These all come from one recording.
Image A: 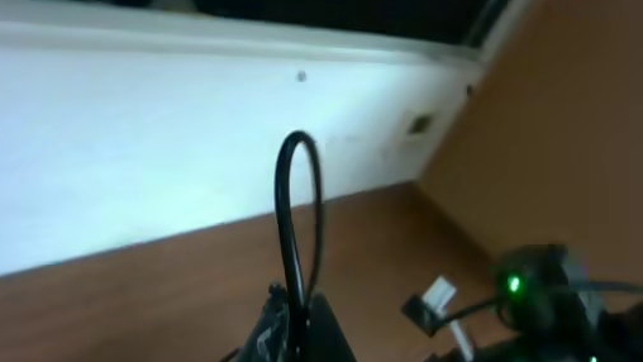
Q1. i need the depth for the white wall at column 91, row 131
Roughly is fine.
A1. Looks like 50 centimeters.

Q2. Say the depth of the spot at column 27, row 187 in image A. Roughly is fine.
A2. Estimated at 50 centimeters.

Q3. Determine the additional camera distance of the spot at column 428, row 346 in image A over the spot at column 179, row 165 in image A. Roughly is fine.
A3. The spot at column 428, row 346 in image A sits 14 centimeters further back.

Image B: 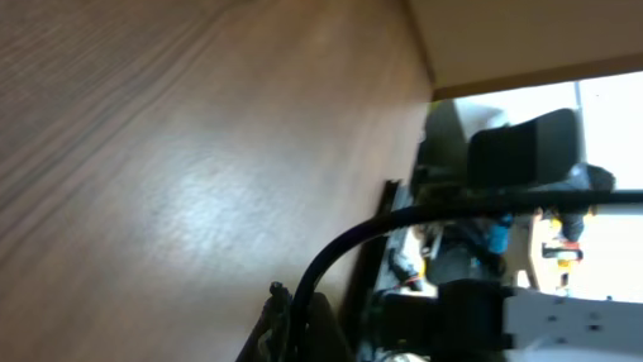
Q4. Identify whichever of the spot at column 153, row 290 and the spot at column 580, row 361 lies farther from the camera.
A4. The more distant is the spot at column 580, row 361.

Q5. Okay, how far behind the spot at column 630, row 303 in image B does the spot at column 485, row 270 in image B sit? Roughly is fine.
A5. About 10 centimeters further away.

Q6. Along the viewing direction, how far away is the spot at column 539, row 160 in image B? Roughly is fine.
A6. Close to 236 centimeters.

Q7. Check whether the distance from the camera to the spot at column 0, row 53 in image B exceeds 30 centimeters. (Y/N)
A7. N

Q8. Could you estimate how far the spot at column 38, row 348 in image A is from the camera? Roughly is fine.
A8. It's 52 centimeters away.

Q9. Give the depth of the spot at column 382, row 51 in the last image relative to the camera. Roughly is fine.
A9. Estimated at 62 centimeters.

